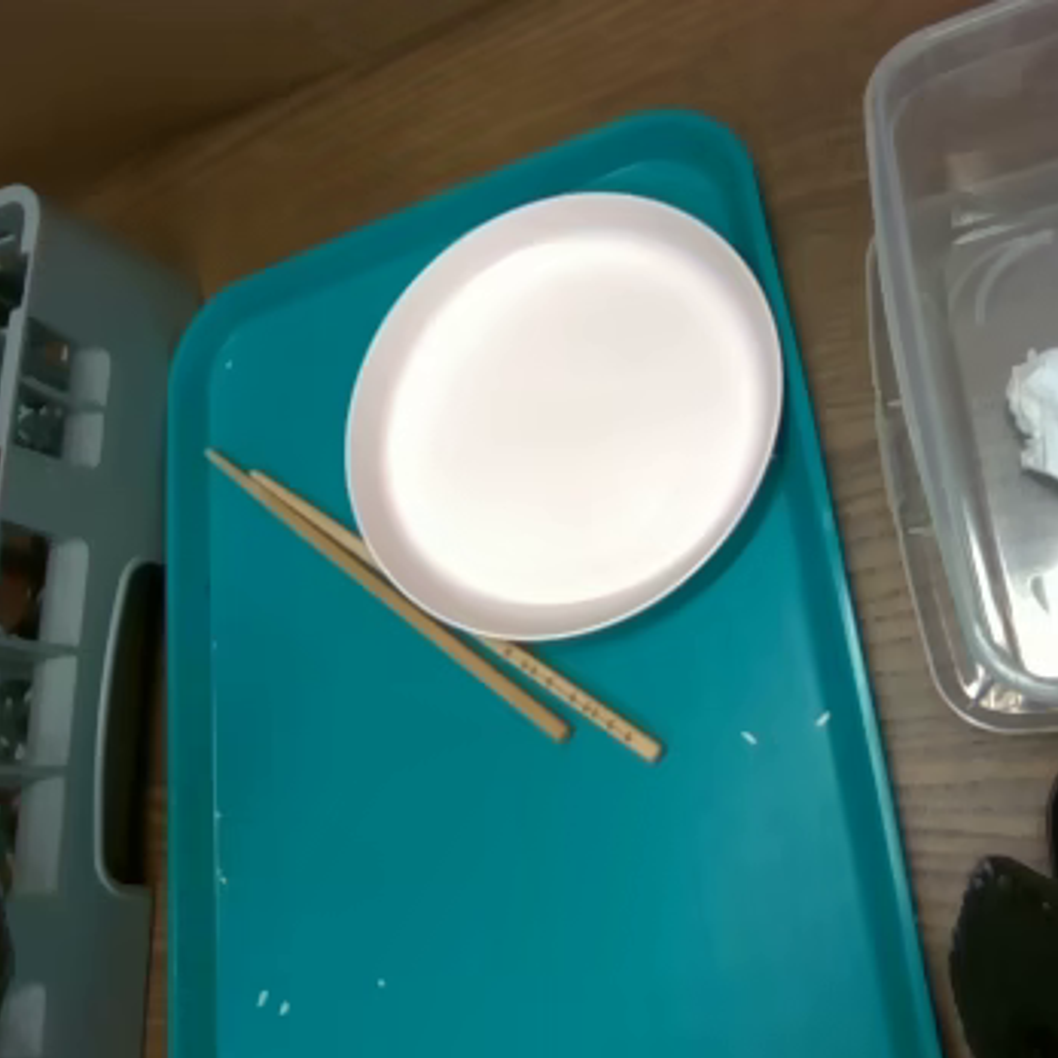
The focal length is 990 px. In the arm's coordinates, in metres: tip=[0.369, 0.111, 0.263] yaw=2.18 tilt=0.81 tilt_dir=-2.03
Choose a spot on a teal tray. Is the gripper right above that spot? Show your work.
Teal tray: at (495, 913)
Going straight down, the gripper lands at: (841, 835)
Offset right in the picture ≈ -0.128 m
Offset up in the picture ≈ -0.030 m
Picture right, in the arm's axes = (cos(yaw), sin(yaw)) = (cos(2.18), sin(2.18)) = (-0.572, 0.820)
Picture up, in the arm's axes = (-sin(yaw), cos(yaw)) = (-0.820, -0.572)
Move = offset right × picture right + offset up × picture up = -0.128 × (-0.572, 0.820) + (-0.030) × (-0.820, -0.572) = (0.098, -0.088) m
Goal = tip + move = (0.369, 0.111) + (0.098, -0.088) = (0.467, 0.023) m
Distance to move = √(0.098² + (-0.088)²) = 0.132 m
Lined up (within 0.02 m)? 0.132 ≥ 0.02, so no
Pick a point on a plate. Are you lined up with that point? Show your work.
Plate: at (568, 382)
Going straight down, the gripper lands at: (841, 835)
Offset right in the picture ≈ -0.093 m
Offset up in the picture ≈ 0.180 m
Picture right, in the arm's axes = (cos(yaw), sin(yaw)) = (cos(2.18), sin(2.18)) = (-0.572, 0.820)
Picture up, in the arm's axes = (-sin(yaw), cos(yaw)) = (-0.820, -0.572)
Move = offset right × picture right + offset up × picture up = -0.093 × (-0.572, 0.820) + 0.180 × (-0.820, -0.572) = (-0.094, -0.179) m
Goal = tip + move = (0.369, 0.111) + (-0.094, -0.179) = (0.275, -0.068) m
Distance to move = √((-0.094)² + (-0.179)²) = 0.202 m
Lined up (within 0.02 m)? 0.202 ≥ 0.02, so no
